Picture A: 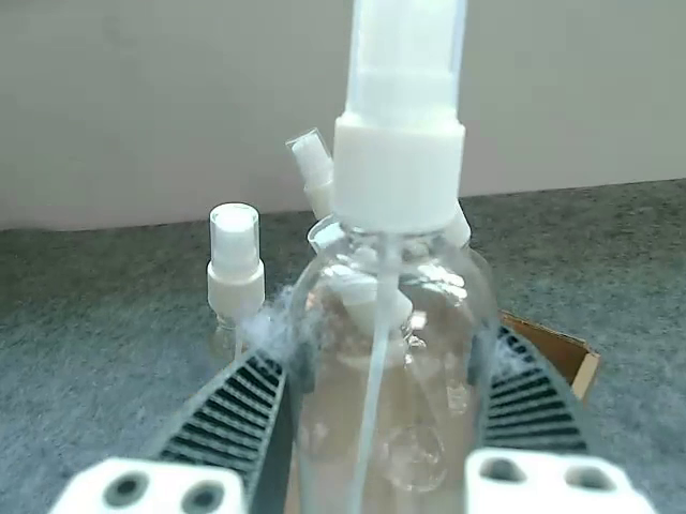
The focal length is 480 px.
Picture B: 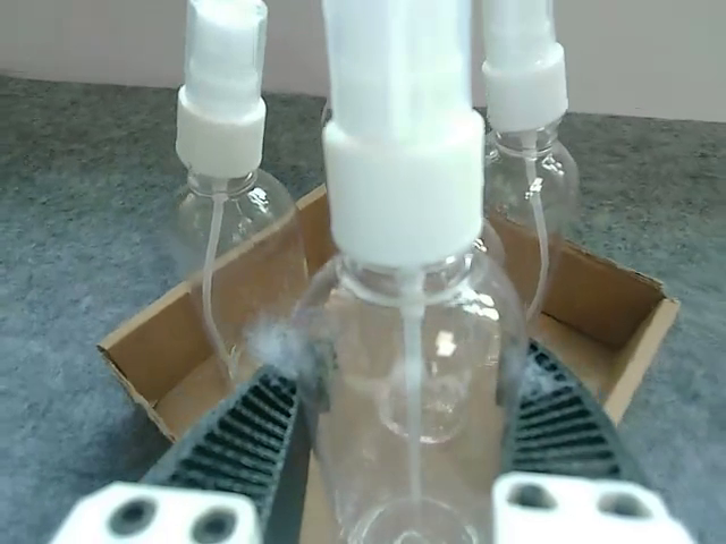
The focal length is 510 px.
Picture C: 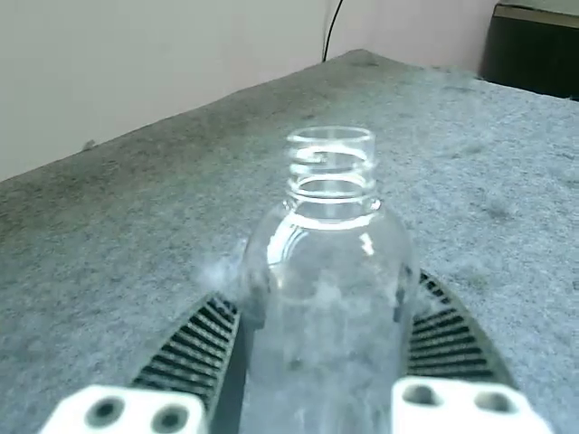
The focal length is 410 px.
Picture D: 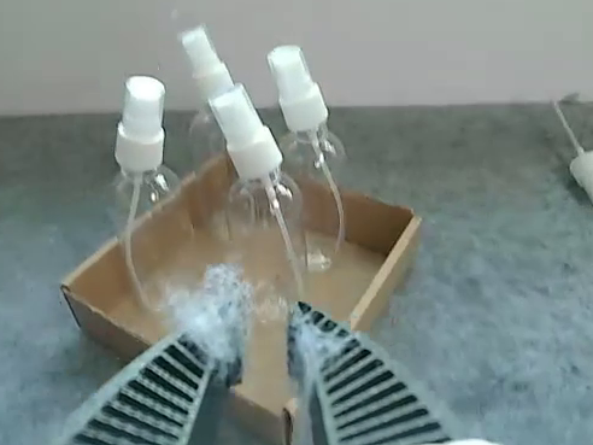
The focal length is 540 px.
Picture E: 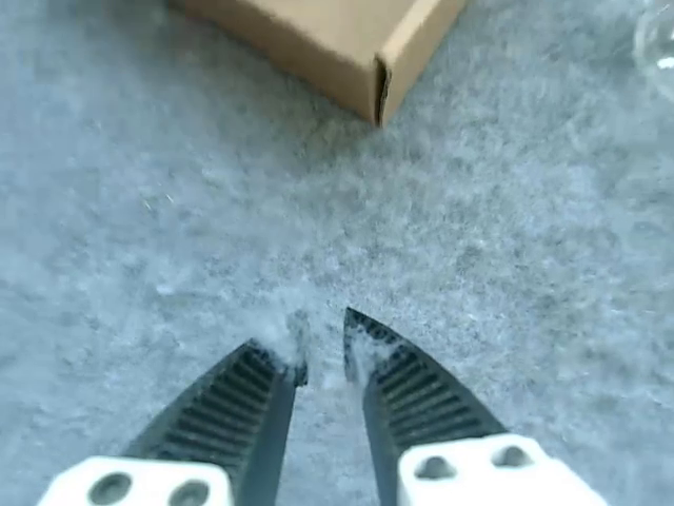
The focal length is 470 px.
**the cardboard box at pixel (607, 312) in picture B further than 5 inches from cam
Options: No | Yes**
Yes

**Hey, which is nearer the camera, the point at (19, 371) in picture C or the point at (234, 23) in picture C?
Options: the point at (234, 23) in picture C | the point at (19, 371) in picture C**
the point at (19, 371) in picture C

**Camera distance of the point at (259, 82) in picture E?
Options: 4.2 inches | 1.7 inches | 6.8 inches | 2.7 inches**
6.8 inches

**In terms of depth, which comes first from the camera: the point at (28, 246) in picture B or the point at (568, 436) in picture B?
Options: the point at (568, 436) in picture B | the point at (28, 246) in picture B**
the point at (568, 436) in picture B

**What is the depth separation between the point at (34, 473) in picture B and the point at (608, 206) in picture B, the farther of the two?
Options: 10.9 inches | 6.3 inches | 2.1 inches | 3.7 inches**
3.7 inches

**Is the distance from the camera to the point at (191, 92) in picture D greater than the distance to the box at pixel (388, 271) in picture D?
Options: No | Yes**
Yes

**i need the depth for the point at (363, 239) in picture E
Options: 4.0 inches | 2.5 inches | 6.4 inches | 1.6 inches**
6.4 inches

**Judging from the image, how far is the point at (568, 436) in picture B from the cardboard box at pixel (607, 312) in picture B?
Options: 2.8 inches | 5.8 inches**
5.8 inches

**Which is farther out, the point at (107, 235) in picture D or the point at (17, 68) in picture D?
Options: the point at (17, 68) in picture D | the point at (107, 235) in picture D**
the point at (17, 68) in picture D

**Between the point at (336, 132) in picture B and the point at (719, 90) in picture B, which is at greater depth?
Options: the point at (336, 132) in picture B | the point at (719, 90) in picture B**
the point at (719, 90) in picture B

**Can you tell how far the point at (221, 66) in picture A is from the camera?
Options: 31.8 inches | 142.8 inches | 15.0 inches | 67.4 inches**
15.0 inches

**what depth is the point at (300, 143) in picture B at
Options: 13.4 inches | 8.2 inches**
13.4 inches

